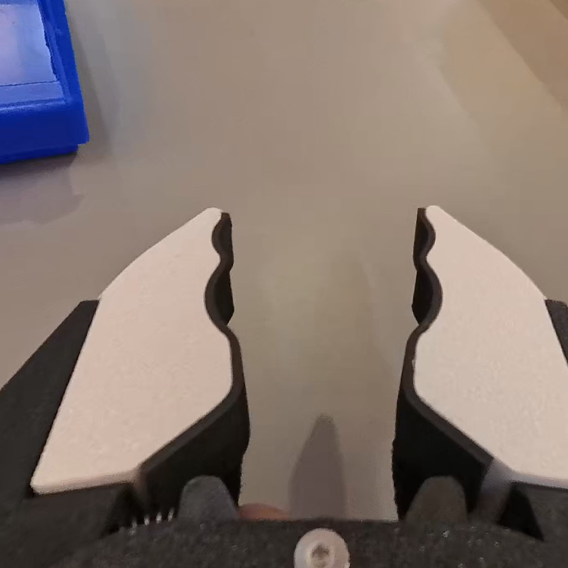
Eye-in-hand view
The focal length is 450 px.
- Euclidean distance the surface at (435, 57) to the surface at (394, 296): 21 cm
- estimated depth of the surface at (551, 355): 8 cm
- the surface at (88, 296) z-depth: 21 cm
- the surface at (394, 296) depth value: 23 cm
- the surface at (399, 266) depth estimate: 24 cm
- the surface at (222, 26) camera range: 30 cm
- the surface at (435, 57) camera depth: 32 cm
